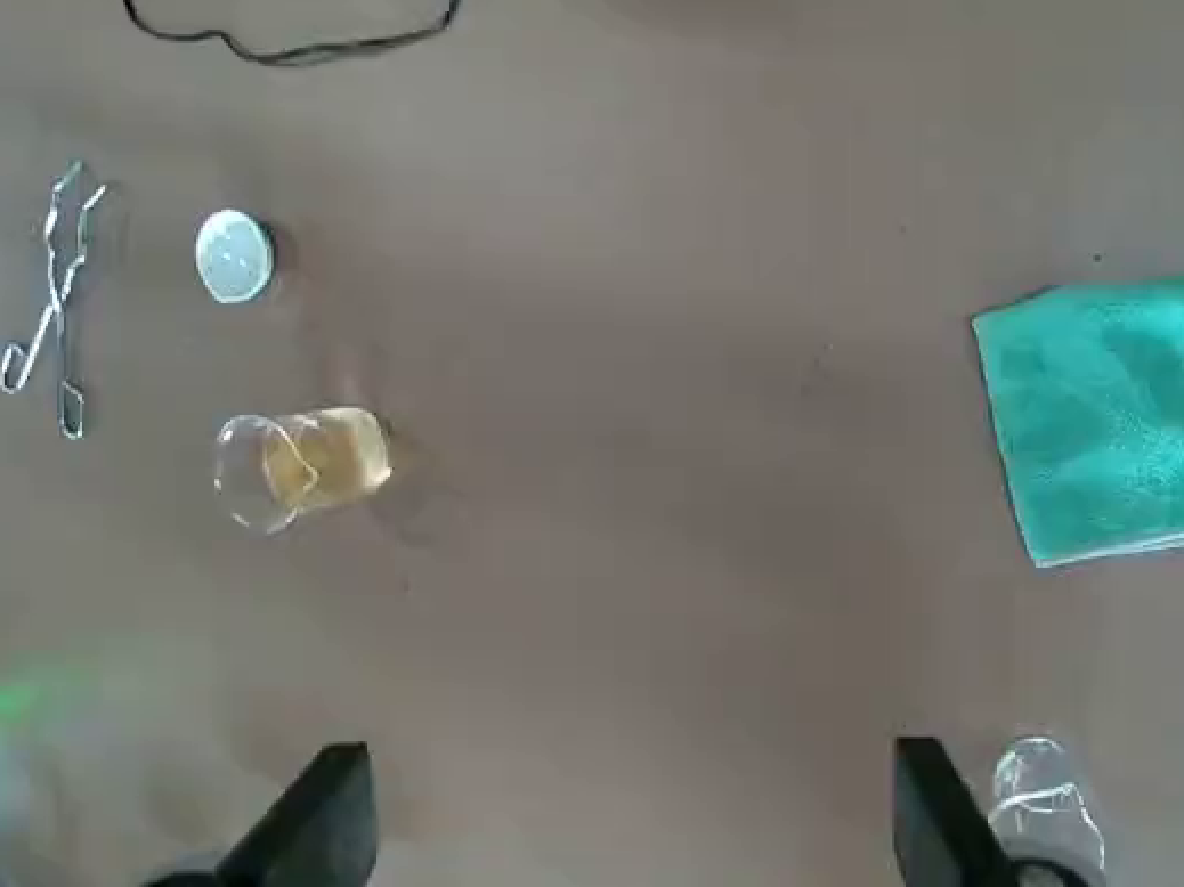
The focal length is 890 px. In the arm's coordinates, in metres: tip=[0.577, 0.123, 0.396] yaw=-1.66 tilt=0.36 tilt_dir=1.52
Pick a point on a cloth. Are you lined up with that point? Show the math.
Cloth: pixel (1114, 422)
Where the gripper would land: (915, 444)
Error right in the picture ~ 0.106 m
Error up in the picture ~ 0.018 m
Picture right, in the arm's axes = (cos(yaw), sin(yaw)) = (cos(-1.66), sin(-1.66)) = (-0.089, -0.996)
Picture up, in the arm's axes = (-sin(yaw), cos(yaw)) = (0.996, -0.089)
Move = error right * picture right + error up * picture up = 0.106 * (-0.089, -0.996) + 0.018 * (0.996, -0.089) = (0.008, -0.107) m
Goal = tip + move = (0.577, 0.123) + (0.008, -0.107) = (0.585, 0.016) m
Distance to move = sqrt(0.008**2 + (-0.107)**2) = 0.107 m
Lined up (within 0.02 m)? 0.107 >= 0.02, so no
